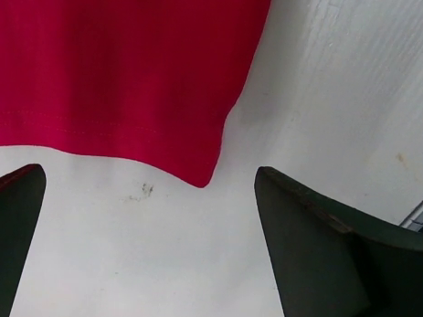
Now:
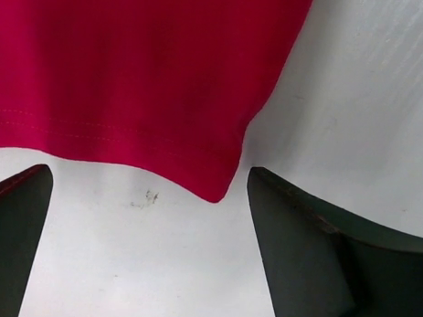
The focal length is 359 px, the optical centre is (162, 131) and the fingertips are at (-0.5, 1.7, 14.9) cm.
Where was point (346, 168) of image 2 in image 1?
[311, 156]
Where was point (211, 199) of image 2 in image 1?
[199, 185]
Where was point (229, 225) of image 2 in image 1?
[219, 216]
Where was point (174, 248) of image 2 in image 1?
[169, 242]
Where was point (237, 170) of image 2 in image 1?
[219, 156]
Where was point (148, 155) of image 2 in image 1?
[147, 148]
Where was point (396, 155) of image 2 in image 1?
[351, 143]
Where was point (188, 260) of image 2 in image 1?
[183, 255]
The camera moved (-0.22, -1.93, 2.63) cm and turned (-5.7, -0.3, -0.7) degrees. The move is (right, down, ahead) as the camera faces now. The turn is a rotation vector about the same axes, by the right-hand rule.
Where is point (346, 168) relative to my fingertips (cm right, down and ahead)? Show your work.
Match in image 1: (311, 156)
Lens distortion: small
Without the rotation = (311, 156) rotated by (5.7, 0.3, 0.7) degrees = (313, 122)
Parallax in y = 122 - 168 = -46 px
Pixels from centre = 122 - 131 = -9 px
Depth = (focal length * move down - pixels from centre * move ahead) / parallax = (359 * (-1.93) - (-9) * 2.63) / (-46) = (-692.87 - (-23.67)) / (-46) = -669.2 / (-46) = 14.5 cm
Right of the camera = (x - centre x) * depth / focal length = (346 - 162) * 14.5 / 359 = 7.4 cm
Down from the camera = (y - centre y) * depth / focal length = (168 - 131) * 14.5 / 359 = 1.5 cm
Offset = (right, down, depth) - fingertips = (7.4, 1.5, 14.5) - (-0.5, 1.7, 14.9) = (7.9, -0.2, -0.4) cm
Between the fingers? no
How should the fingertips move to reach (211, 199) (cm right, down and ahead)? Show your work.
Match in image 1: (199, 185)
Lens distortion: small
Without the rotation = (199, 185) rotated by (5.7, 0.3, 0.7) degrees = (200, 149)
Parallax in y = 149 - 199 = -50 px
Pixels from centre = 149 - 131 = 18 px
Depth = (focal length * move down - pixels from centre * move ahead) / parallax = (359 * (-1.93) - 18 * 2.63) / (-50) = (-692.87 - 47.34) / (-50) = -740.21 / (-50) = 14.8 cm
Right of the camera = (x - centre x) * depth / focal length = (211 - 162) * 14.8 / 359 = 2.0 cm
Down from the camera = (y - centre y) * depth / focal length = (199 - 131) * 14.8 / 359 = 2.8 cm
Offset = (right, down, depth) - fingertips = (2.0, 2.8, 14.8) - (-0.5, 1.7, 14.9) = (2.5, 1.1, -0.1) cm
Between the fingers? maybe
